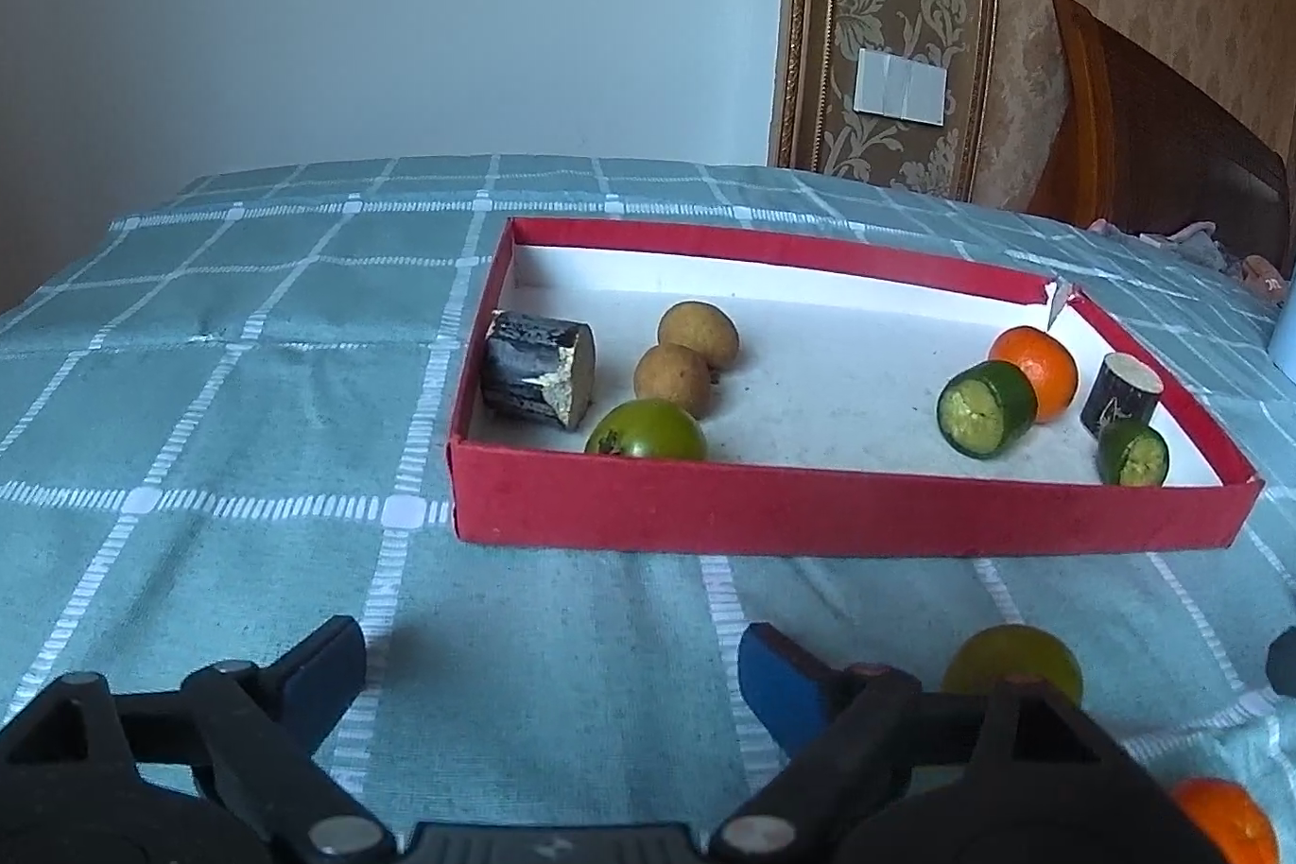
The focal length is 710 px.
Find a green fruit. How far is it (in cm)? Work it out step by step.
Location: (639, 428)
Edges: (596, 425), (700, 430)
Size in the image = √((700 − 596)² + (430 − 425)²) = 104 px
Physical size ≈ 2.8 cm
Distance from the camera = focal length × physical size ÷ size in the image = 710 × 2.8 ÷ 104 = 19.1 cm
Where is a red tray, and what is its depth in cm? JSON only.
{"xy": [818, 296], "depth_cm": 32.9}
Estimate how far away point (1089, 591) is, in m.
0.18
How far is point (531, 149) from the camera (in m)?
0.80
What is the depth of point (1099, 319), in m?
0.29
